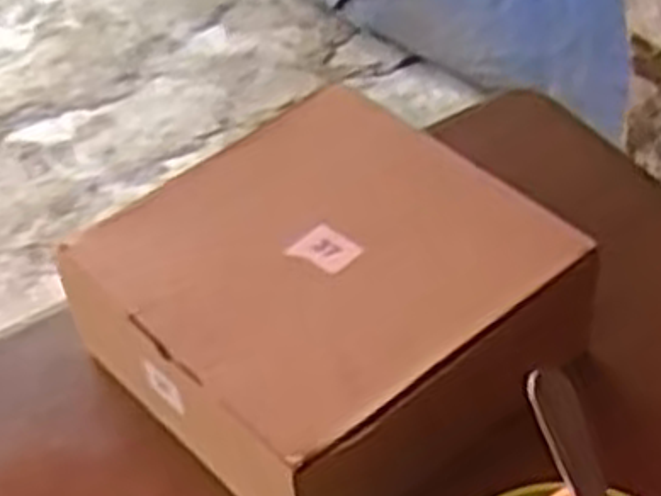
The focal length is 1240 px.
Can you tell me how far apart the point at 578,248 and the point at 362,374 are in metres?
0.168

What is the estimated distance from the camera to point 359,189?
873 mm

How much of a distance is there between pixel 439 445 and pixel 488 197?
173 millimetres

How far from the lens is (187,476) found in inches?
33.01

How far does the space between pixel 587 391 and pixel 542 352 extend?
108 mm

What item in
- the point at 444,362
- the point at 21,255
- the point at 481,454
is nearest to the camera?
the point at 444,362

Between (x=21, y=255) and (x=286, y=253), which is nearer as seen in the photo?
(x=286, y=253)

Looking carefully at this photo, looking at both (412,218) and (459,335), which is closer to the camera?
(459,335)

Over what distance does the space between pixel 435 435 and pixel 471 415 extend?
0.029m

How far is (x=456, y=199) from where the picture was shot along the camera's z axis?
0.846 meters

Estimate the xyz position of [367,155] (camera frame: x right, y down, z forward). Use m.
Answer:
(0.027, -0.066, 0.893)

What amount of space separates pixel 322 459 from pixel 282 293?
137 mm

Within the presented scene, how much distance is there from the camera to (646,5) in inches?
46.22

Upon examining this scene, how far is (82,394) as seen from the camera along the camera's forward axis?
890 millimetres

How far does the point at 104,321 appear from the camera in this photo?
856 millimetres

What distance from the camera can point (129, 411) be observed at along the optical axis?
2.875ft

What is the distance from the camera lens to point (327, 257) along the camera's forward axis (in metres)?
0.828

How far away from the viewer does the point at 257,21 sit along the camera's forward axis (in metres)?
2.565

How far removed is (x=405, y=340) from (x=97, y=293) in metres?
0.223

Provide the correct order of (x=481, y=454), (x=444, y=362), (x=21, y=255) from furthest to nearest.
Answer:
(x=21, y=255), (x=481, y=454), (x=444, y=362)

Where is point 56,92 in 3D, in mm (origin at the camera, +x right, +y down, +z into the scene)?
(-534, -303, 2449)

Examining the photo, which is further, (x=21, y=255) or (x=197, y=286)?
(x=21, y=255)

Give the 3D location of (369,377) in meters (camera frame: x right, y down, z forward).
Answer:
(0.024, 0.078, 0.745)
